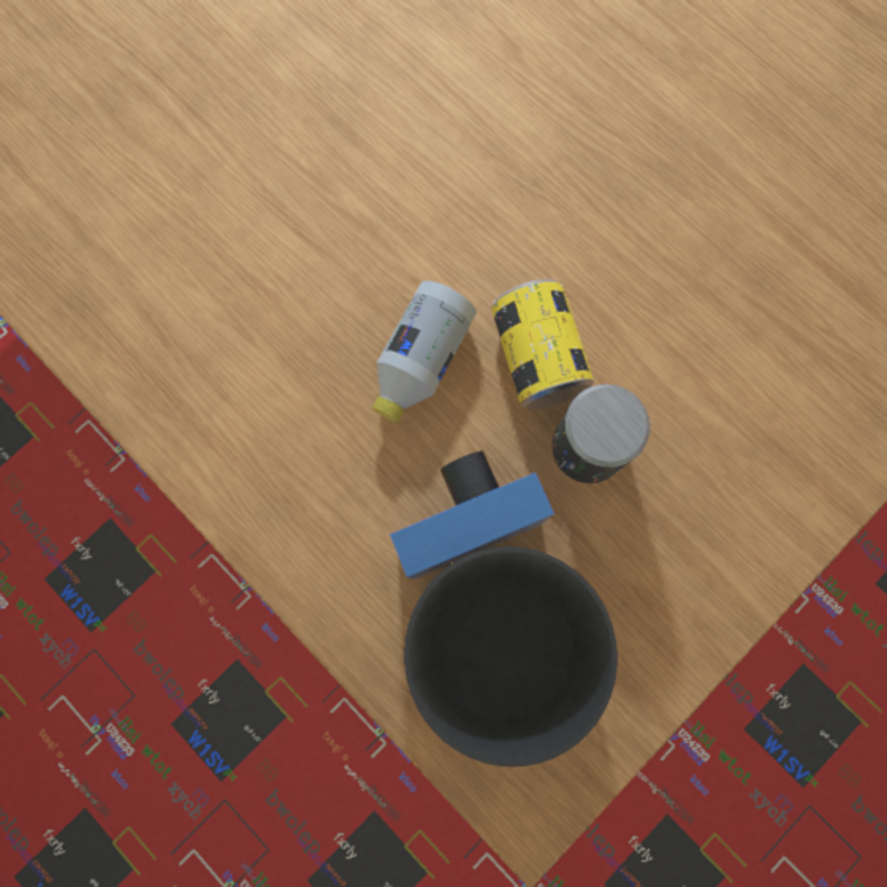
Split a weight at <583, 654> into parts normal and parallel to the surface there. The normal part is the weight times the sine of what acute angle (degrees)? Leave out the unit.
10

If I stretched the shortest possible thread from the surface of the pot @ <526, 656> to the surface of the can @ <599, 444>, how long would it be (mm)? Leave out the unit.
90

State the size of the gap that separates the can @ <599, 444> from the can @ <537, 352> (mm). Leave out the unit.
13

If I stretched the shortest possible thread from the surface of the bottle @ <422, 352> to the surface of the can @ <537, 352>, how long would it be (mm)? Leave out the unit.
15

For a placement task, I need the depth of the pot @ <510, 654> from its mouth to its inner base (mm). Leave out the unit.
126

